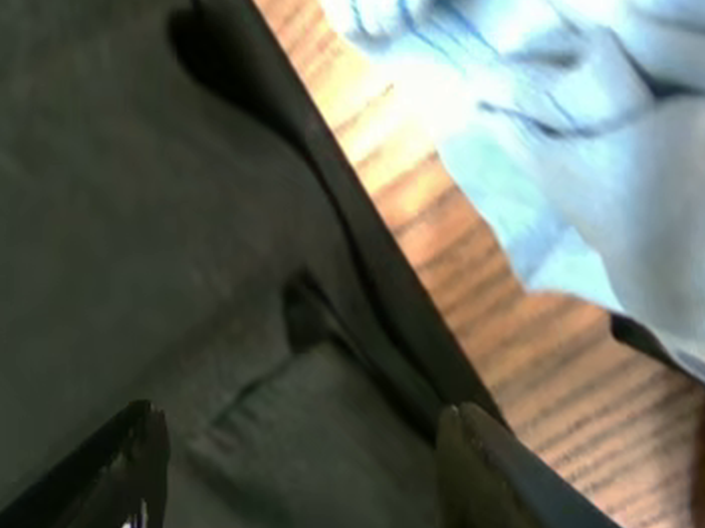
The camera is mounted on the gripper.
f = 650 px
Left of the end effector or right of it, where's the grey-blue garment at (651, 11)?
Right.
What distance along the pointing axis separates the jaws from the grey-blue garment at (651, 11)?
Roughly 1.2 centimeters.
Using the camera on my hand, how far up or down is the grey-blue garment at (651, 11) from where I point?
Around 5.9 centimeters up, I think.
